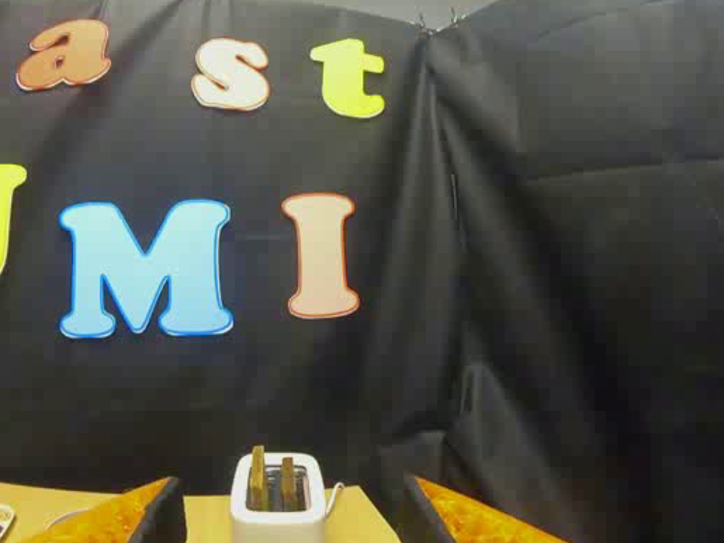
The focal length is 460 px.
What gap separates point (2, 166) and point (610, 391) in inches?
52.77

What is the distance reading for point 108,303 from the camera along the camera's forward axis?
81.0 cm

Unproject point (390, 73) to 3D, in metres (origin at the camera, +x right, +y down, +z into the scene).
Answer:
(0.100, -0.654, 1.208)

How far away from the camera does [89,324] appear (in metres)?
0.782

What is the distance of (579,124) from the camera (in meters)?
0.819

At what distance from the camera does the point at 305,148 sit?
1.053 meters

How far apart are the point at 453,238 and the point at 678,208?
0.598m

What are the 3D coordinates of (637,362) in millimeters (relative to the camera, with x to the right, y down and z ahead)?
(500, 171, 684)

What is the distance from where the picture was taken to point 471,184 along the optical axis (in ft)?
3.653

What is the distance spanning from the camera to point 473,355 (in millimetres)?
1057

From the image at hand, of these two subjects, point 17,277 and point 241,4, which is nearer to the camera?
point 17,277

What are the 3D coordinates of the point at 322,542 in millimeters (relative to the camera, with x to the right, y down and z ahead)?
(-37, 385, 473)

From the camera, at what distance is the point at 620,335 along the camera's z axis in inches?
28.55

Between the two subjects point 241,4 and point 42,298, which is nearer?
point 42,298

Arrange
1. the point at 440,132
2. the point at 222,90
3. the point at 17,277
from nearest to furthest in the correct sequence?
1. the point at 17,277
2. the point at 222,90
3. the point at 440,132

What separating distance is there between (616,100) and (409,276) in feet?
2.202

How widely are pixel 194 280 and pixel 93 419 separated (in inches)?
15.86

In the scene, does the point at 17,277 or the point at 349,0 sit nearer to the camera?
the point at 17,277

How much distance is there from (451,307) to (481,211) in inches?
10.80

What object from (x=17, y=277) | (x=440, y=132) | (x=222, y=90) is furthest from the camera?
(x=440, y=132)

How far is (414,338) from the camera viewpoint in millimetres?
1059

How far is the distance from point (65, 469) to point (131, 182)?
724mm

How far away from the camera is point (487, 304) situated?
1.051 meters
